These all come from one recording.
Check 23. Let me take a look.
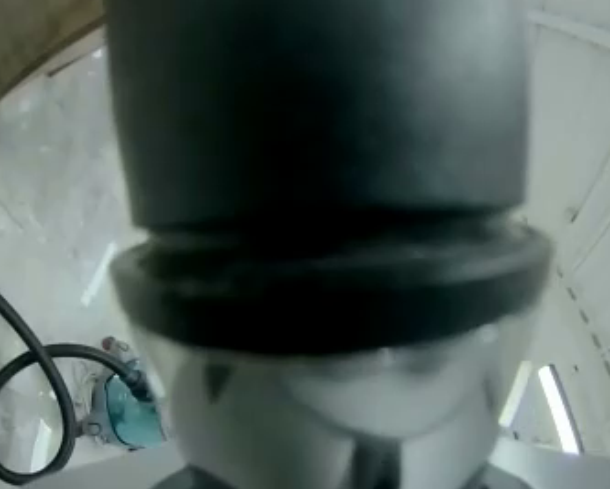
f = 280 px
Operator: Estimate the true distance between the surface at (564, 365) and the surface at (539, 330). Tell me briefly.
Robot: I get 1.6 ft.
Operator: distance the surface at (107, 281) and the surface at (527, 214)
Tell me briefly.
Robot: roughly 11.3 ft
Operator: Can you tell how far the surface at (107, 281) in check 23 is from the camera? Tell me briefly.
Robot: Somewhere near 3.1 ft.
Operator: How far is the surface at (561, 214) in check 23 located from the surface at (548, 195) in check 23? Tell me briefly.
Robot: Somewhere around 0.8 ft.
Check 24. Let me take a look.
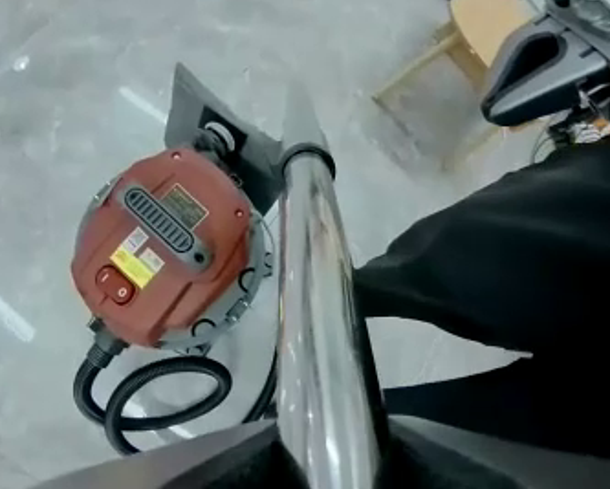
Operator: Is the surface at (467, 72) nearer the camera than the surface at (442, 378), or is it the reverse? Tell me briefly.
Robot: The surface at (467, 72), by the look of it.
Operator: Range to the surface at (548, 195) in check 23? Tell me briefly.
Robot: Looks like 6.8 ft.
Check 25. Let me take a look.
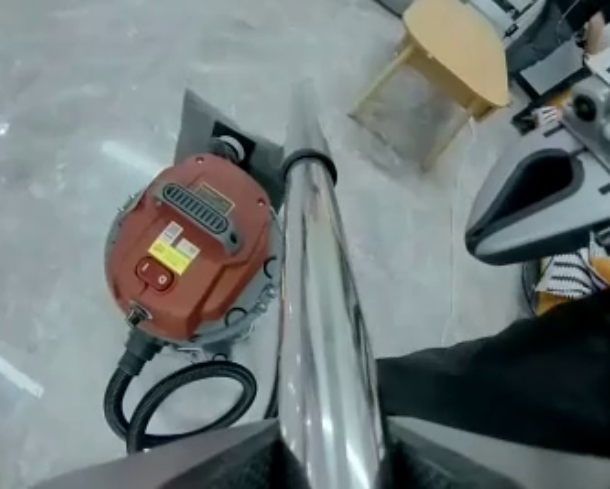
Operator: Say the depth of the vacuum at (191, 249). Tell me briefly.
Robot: Roughly 1.3 ft from the viewpoint.
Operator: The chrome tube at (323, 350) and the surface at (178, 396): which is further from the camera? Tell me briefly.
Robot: The surface at (178, 396).
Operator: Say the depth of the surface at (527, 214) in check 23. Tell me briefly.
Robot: 8.0 ft or so.
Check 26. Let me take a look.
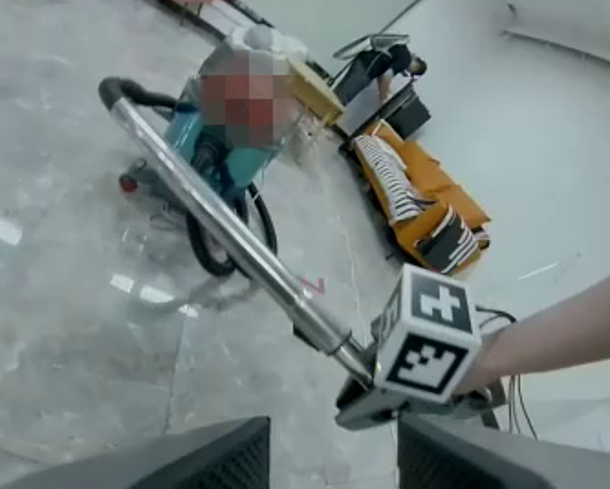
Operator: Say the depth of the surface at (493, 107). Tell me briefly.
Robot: I'd estimate 8.3 ft.
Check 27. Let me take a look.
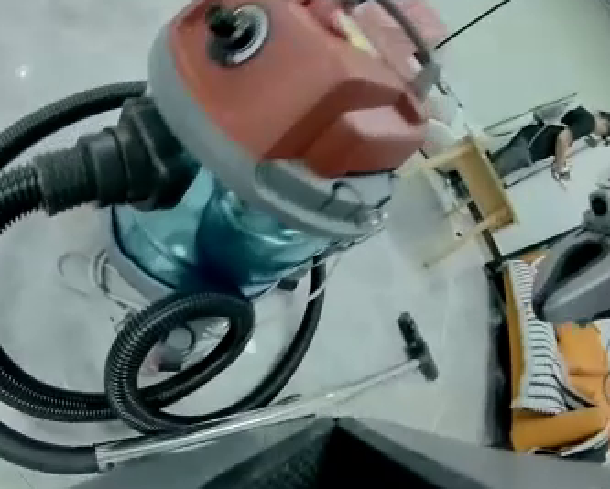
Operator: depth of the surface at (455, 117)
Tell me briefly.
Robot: It's about 7.4 ft away.
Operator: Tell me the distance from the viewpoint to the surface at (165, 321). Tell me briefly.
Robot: It's 0.9 ft away.
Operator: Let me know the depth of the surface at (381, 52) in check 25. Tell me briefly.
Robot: I'd estimate 4.8 ft.
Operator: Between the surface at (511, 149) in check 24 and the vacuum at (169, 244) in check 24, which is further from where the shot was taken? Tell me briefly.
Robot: The surface at (511, 149) in check 24, it's more distant.
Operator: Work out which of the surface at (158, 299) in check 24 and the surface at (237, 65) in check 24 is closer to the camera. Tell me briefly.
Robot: Should be the surface at (158, 299) in check 24.
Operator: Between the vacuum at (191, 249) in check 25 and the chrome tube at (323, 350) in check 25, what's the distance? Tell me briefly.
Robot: 1.1 ft
